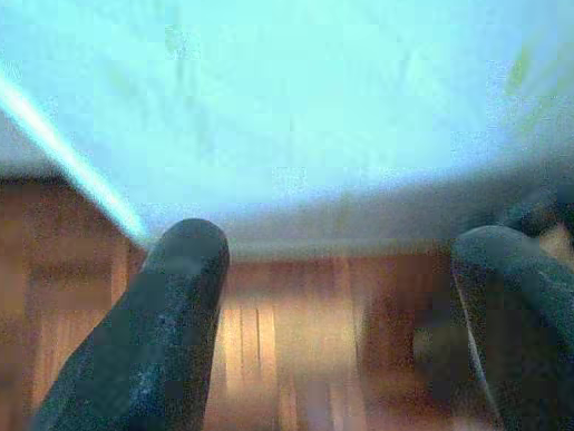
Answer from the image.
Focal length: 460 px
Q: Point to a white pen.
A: I can't see the white pen here.
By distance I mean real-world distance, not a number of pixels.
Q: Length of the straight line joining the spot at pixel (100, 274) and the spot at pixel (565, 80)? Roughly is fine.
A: Around 67 centimetres
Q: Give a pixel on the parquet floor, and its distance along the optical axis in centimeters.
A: (287, 343), 68 centimetres
